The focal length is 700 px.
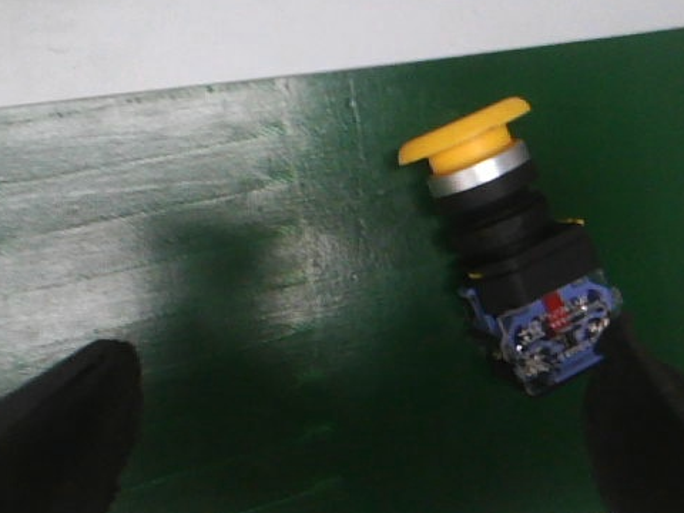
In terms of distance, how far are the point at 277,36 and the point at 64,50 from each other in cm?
5.9

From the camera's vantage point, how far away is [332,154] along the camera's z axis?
0.674 ft

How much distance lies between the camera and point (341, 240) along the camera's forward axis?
0.206 m

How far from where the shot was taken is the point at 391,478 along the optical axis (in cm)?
20.8

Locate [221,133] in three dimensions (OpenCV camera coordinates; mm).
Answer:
(-34, -35, 200)

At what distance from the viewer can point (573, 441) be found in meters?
0.212

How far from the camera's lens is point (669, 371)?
0.300 feet

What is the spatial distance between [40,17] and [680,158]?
0.195 meters

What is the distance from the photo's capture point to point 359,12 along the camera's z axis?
0.211 meters

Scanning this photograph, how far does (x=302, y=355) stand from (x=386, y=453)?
0.038 meters

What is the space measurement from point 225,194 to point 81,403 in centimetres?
11.1

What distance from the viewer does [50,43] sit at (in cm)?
19.5

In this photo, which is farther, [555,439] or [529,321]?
[555,439]

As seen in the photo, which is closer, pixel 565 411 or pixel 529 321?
pixel 529 321

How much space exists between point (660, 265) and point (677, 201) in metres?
0.021

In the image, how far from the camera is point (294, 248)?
0.204 meters

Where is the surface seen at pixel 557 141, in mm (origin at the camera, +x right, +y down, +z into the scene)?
(67, -36, 213)

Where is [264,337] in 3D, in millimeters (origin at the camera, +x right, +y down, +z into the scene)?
(-22, 23, 203)

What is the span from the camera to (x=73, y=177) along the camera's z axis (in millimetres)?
195

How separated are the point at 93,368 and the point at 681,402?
78 mm
